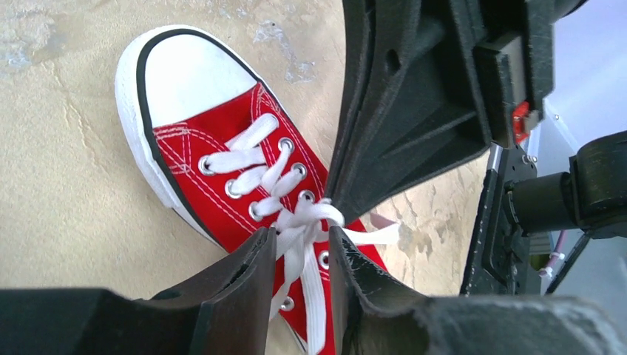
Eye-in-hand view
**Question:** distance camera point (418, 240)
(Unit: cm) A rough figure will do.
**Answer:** Roughly 29 cm from the viewpoint.

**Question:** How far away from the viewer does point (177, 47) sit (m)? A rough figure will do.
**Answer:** The depth is 0.15 m.

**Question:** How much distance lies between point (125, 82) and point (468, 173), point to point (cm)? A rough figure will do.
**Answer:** Estimated: 34 cm.

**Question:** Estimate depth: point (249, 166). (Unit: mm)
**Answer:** About 165 mm.

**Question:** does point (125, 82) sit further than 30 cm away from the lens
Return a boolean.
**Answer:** false

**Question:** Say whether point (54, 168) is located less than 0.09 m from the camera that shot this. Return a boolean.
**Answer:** false

